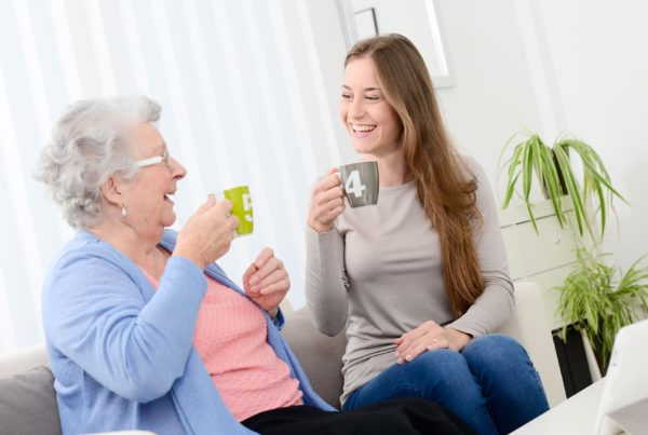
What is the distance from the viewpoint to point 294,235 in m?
3.43

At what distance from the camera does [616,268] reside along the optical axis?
14.4ft

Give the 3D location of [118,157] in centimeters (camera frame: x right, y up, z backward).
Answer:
(-40, 12, -166)

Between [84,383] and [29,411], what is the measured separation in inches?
4.7

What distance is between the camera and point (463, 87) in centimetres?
451

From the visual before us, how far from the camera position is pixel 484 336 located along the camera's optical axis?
193cm

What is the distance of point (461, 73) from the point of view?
14.8ft

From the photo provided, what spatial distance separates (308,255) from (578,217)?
85.7 inches

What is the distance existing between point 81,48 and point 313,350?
130 centimetres

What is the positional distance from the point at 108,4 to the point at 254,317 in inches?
60.3

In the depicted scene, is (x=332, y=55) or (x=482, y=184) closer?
(x=482, y=184)

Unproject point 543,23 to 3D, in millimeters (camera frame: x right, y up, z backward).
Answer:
(1185, 1048, -4641)

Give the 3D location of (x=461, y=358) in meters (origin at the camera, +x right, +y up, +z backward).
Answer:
(0.29, -0.30, -1.84)

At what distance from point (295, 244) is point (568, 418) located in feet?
7.04

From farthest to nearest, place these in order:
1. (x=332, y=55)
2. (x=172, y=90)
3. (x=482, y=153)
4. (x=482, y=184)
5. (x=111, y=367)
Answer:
1. (x=482, y=153)
2. (x=332, y=55)
3. (x=172, y=90)
4. (x=482, y=184)
5. (x=111, y=367)

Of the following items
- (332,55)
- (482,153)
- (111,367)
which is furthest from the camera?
(482,153)

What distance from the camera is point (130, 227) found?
169cm

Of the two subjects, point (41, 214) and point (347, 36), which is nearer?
point (41, 214)

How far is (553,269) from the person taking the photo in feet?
12.5

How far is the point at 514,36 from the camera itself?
4703 millimetres

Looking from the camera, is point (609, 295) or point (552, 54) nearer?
point (609, 295)

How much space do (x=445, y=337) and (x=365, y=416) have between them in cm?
44

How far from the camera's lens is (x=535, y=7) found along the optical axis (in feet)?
15.2
